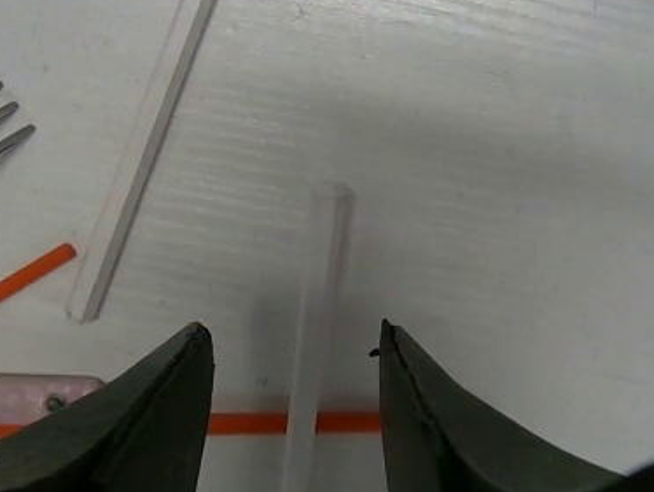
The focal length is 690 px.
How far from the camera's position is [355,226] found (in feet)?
0.567

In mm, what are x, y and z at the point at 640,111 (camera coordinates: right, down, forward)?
(74, -32, 162)

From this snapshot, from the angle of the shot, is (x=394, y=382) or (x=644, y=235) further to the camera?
(x=644, y=235)

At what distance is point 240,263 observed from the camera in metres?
0.177

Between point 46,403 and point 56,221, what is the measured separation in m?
0.050

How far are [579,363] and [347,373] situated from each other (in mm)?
61

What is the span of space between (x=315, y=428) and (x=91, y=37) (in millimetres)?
116

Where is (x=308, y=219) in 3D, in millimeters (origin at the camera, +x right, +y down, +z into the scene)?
(-5, -7, 173)

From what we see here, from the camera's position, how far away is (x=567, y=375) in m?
0.181

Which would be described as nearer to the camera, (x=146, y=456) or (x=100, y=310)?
(x=146, y=456)

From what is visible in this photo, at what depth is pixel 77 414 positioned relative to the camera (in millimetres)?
94

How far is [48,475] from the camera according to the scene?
6.8cm

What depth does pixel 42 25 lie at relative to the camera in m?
0.164

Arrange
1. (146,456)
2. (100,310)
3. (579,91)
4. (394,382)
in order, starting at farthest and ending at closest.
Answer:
1. (100,310)
2. (579,91)
3. (394,382)
4. (146,456)

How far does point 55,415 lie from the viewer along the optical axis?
9.4cm

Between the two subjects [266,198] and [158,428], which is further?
[266,198]

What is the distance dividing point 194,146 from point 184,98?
1.2cm

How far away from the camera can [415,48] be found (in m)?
0.161

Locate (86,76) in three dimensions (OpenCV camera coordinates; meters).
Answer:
(-0.058, -0.041, 0.166)

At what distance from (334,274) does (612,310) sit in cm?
7.2

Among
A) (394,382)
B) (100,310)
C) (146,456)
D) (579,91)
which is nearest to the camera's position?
(146,456)

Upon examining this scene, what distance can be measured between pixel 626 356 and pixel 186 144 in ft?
0.412

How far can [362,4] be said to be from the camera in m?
0.159
